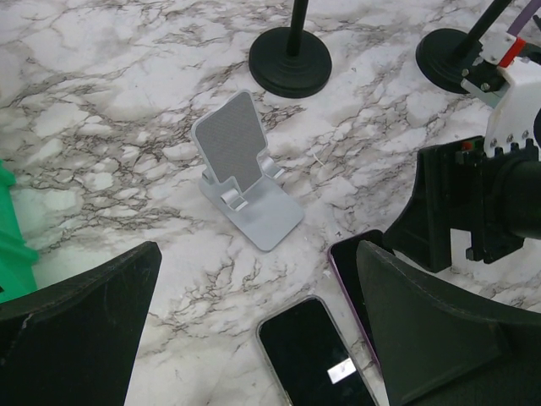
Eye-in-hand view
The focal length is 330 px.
### If the camera were rotated 180 degrees about its viewing axis, would the purple phone appear to the left of the gripper?
Yes

### Someone who gets it right says the purple phone is on which side of the gripper in the camera view, right or left?
Right

